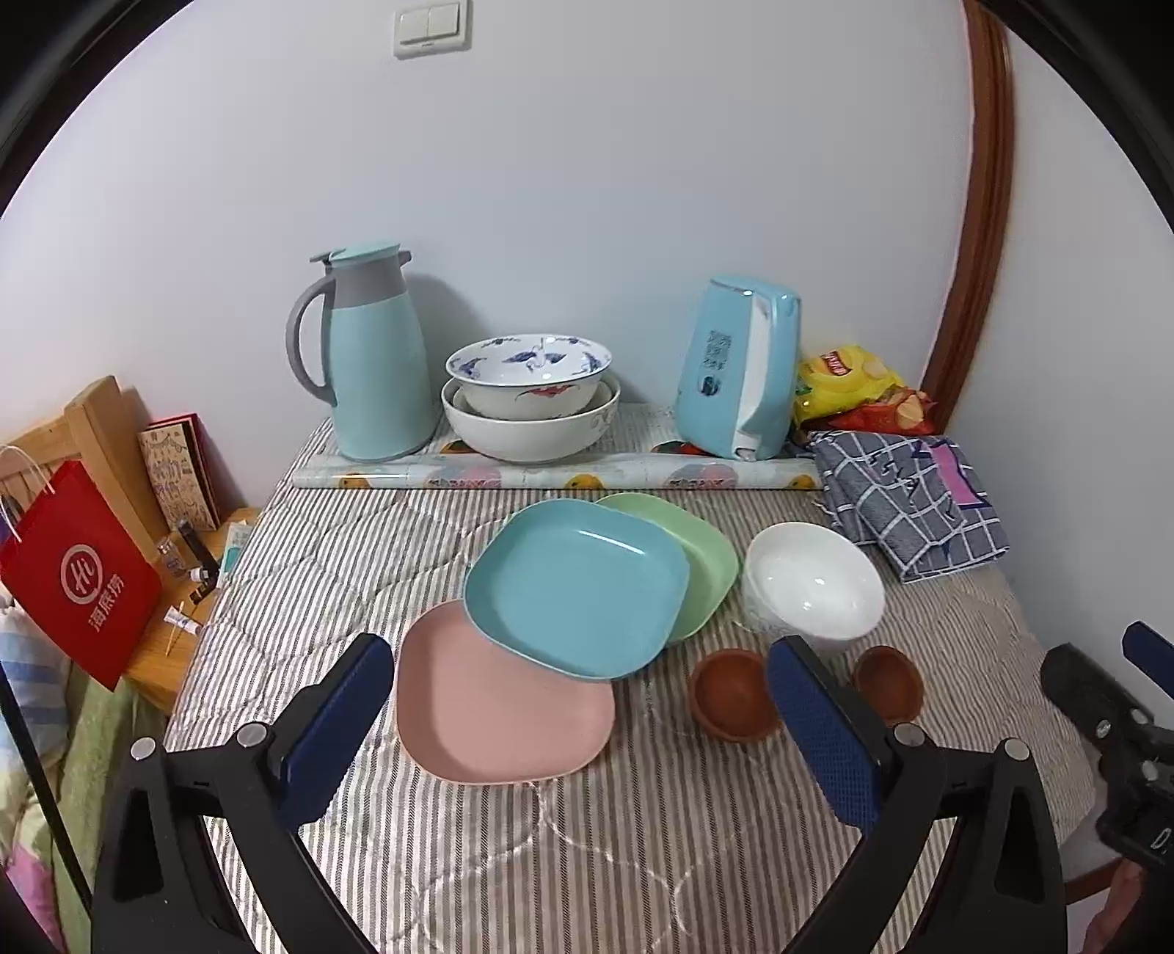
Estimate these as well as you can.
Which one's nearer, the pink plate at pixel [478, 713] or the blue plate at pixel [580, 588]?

The pink plate

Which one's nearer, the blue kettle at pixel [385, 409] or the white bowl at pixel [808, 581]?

The white bowl

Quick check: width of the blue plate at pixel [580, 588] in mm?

Around 144 mm

